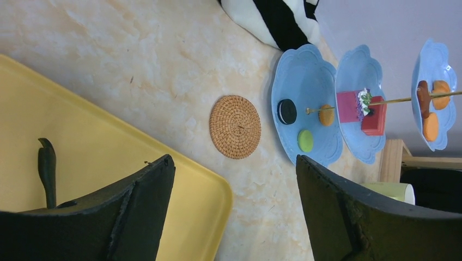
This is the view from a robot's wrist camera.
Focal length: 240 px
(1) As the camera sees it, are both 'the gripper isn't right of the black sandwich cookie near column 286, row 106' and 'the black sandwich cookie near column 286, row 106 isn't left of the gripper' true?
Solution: yes
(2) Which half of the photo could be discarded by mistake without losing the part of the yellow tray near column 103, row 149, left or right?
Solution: right
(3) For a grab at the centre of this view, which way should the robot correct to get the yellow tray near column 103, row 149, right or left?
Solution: left
